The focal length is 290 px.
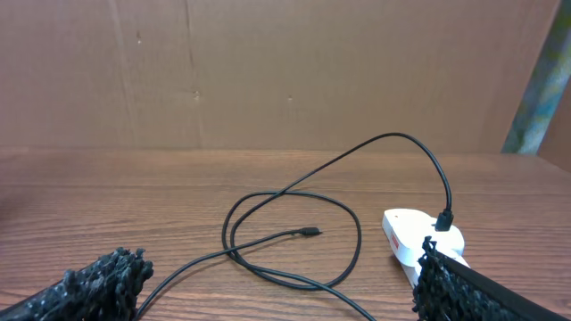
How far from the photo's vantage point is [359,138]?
2.046ft

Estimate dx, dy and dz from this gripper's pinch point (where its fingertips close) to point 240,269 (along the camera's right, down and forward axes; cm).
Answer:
(-4.8, 9.1, 23.5)

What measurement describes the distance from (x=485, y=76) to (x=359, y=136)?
267mm

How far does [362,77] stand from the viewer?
571 millimetres

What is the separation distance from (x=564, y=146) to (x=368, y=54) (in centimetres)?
42.8

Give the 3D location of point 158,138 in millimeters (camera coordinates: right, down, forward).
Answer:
(-273, -45, 634)

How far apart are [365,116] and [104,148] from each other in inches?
22.45

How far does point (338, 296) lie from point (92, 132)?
61.8 centimetres

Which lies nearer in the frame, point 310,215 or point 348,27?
point 310,215

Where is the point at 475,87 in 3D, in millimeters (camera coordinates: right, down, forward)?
(384, -143, 574)

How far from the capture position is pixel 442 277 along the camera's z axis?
0.08 m

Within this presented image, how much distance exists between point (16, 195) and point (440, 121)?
78.6 centimetres

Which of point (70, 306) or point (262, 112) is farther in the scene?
point (262, 112)

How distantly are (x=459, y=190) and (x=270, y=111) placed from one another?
376 mm

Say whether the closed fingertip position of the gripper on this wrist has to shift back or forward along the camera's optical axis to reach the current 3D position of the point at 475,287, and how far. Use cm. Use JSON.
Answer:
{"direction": "back", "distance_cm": 2.6}

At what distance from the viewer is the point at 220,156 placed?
1.971 ft

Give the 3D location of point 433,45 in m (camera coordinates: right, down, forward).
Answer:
(0.284, -0.216, 0.543)

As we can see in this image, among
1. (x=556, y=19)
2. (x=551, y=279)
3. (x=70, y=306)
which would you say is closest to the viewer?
(x=70, y=306)

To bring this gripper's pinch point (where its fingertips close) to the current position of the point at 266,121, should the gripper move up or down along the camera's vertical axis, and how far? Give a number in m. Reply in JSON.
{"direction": "up", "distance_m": 0.114}

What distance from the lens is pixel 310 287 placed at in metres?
0.31

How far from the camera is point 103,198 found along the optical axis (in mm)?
460

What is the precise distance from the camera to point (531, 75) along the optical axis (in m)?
0.56

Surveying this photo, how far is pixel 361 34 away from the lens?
539mm

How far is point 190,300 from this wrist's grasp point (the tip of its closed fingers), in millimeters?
244

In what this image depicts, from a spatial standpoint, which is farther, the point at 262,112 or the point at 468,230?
the point at 262,112

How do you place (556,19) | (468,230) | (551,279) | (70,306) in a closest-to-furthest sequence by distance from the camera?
(70,306) < (551,279) < (468,230) < (556,19)

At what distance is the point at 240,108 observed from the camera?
1.976 ft
